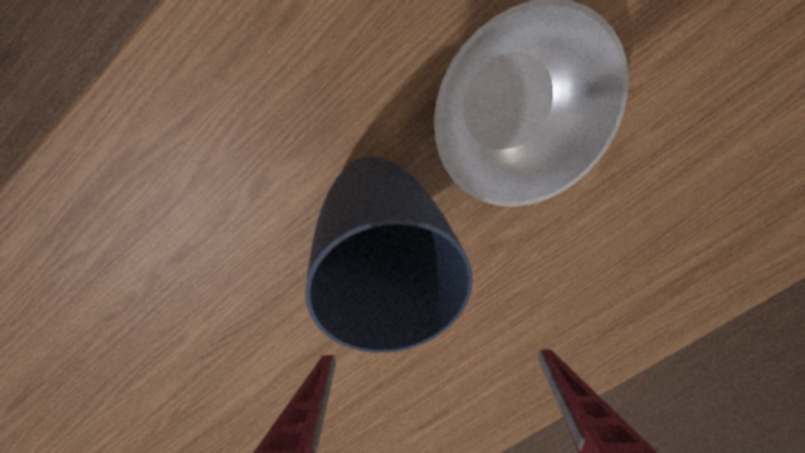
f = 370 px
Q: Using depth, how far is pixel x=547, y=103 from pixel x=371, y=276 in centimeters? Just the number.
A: 16.8
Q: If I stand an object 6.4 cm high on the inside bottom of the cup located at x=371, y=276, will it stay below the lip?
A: Yes.
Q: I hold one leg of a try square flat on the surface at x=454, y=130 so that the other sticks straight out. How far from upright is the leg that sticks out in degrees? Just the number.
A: 44
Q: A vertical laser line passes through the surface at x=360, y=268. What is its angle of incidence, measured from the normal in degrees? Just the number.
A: 84
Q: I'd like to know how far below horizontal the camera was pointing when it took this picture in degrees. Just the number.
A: 59
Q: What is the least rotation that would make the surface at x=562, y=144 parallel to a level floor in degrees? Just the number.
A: 51
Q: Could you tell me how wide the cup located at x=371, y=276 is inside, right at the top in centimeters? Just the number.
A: 7.4
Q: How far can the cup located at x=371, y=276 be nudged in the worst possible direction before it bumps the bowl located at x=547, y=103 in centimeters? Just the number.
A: 1.8
